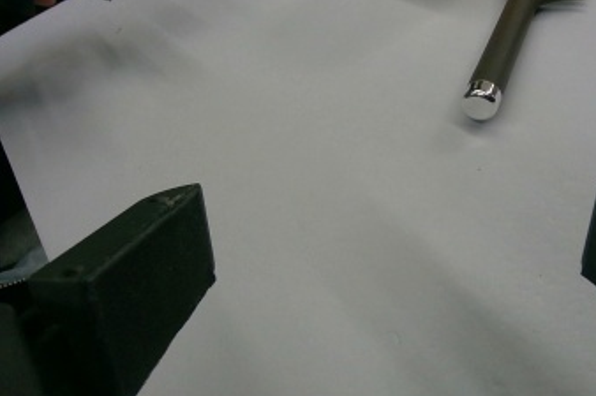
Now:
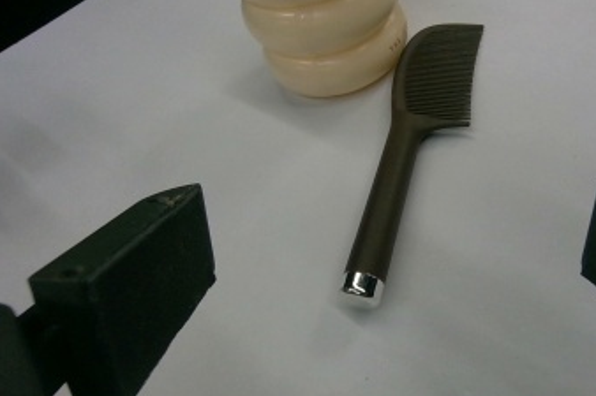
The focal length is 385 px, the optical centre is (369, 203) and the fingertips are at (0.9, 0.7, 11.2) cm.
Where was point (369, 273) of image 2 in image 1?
[493, 83]
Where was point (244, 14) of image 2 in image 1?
out of view
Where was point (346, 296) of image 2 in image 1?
[469, 101]
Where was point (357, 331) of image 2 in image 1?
[470, 140]
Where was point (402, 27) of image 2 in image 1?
out of view
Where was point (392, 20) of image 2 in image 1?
out of view
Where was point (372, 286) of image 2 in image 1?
[494, 92]
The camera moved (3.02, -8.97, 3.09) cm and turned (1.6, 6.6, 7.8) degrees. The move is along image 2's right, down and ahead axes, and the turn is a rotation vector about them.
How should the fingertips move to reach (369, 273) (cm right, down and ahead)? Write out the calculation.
In image 1: (493, 83)
Lens distortion: small
With the camera's turn undone = (493, 83) rotated by (-1.6, -6.6, -7.8) degrees = (429, 86)
Disparity in y = 86 − 273 = -187 px
Pixels from centre = 86 − 203 = -117 px
Depth = (focal length × move down − pixels from centre × move ahead) / disparity = (385 × (-8.97) − (-117) × 3.09) / (-187) = (-3453.45 − (-361.53)) / (-187) = -3091.92 / (-187) = 16.5 cm
Right of the camera = (x − centre x) × depth / focal length = (369 − 369) × 16.5 / 385 = 0.0 cm
Down from the camera = (y − centre y) × depth / focal length = (273 − 203) × 16.5 / 385 = 3.0 cm
Offset = (right, down, depth) − fingertips = (0.0, 3.0, 16.5) − (0.9, 0.7, 11.2) = (-0.9, 2.3, 5.3) cm
Between the fingers? no
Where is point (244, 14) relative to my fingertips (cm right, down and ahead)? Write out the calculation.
In image 1: out of view, so can't triangulate
Depth by eye ≈ 22.8 cm
Right of the camera = (x − centre x) × depth / focal length = (244 − 369) × 22.8 / 385 = -7.4 cm
Down from the camera = (y − centre y) × depth / focal length = (14 − 203) × 22.8 / 385 = -11.2 cm
Offset = (right, down, depth) − fingertips = (-7.4, -11.2, 22.8) − (0.9, 0.7, 11.2) = (-8.3, -11.9, 11.6) cm
Between the fingers? no
